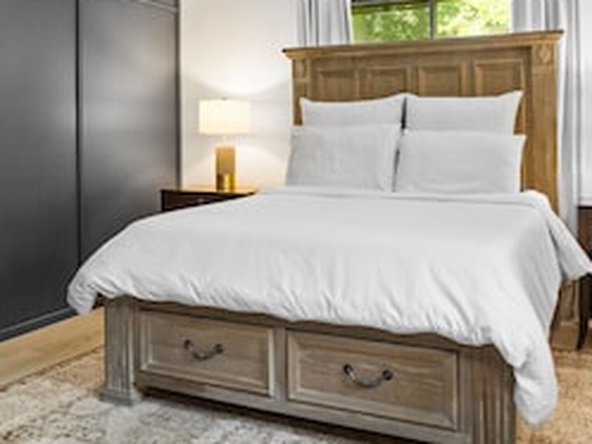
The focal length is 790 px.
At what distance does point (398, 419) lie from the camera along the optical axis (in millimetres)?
2944

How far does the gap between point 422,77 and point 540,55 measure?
70cm

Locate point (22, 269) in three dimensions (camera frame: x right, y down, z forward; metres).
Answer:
(-1.53, 0.27, 4.34)

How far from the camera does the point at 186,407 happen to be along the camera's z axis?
3.35 metres

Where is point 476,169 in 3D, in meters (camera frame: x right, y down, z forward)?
(0.93, -0.29, 4.37)

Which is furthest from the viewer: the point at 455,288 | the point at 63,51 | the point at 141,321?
the point at 63,51

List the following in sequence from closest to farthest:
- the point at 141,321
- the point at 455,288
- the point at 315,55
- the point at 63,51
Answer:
the point at 455,288 → the point at 141,321 → the point at 63,51 → the point at 315,55

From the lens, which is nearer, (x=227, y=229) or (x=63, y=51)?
(x=227, y=229)

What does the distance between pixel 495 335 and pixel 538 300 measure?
557mm

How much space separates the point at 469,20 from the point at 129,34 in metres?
2.23

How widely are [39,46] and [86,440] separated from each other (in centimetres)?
239

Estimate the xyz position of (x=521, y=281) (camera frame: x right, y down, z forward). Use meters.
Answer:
(0.74, 0.18, 2.89)

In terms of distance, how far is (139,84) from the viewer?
5.39 meters

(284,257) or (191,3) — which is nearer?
(284,257)

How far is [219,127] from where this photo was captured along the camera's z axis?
17.9 feet

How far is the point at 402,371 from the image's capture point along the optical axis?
2921 mm

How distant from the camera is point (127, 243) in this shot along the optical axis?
10.8ft

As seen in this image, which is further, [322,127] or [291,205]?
[322,127]

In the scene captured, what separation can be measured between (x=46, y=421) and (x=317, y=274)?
1218 millimetres

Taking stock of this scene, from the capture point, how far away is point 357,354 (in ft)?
9.78

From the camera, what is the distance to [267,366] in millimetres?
3130

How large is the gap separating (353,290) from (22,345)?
2.13m

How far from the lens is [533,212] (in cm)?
381
